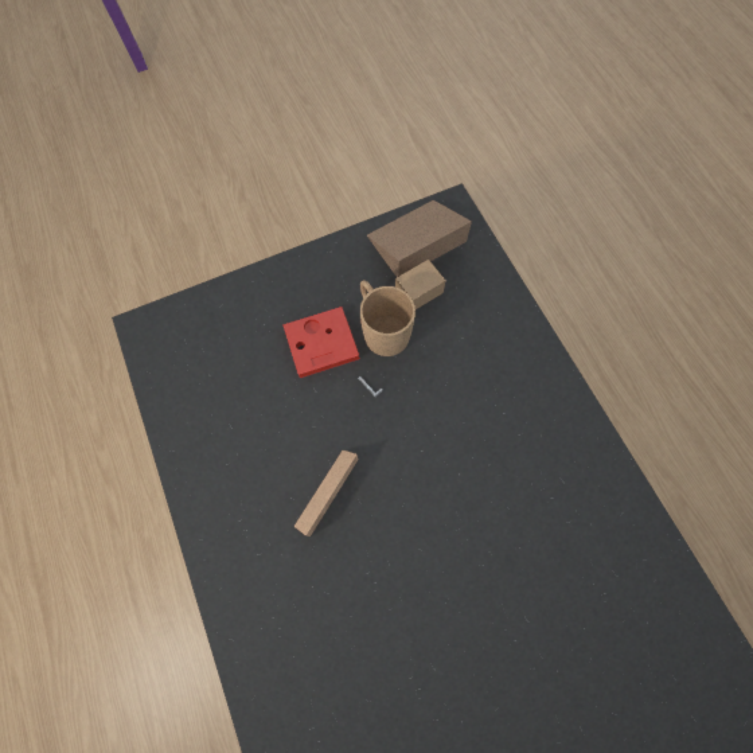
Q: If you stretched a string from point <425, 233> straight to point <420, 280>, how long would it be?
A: 10.0 cm
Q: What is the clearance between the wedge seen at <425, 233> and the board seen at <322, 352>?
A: 12.2 cm
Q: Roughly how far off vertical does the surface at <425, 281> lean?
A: 89 deg
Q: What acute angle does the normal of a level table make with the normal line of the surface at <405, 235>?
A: 28 deg
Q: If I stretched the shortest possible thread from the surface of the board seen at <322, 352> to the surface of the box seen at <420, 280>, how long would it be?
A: 10.6 cm
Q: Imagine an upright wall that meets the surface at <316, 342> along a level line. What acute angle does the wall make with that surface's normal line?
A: 0 deg
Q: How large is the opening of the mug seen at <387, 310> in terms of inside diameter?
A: 8.2 cm
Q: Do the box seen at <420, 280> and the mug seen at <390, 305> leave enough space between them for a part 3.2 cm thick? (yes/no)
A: no
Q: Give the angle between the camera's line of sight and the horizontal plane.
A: 70 deg
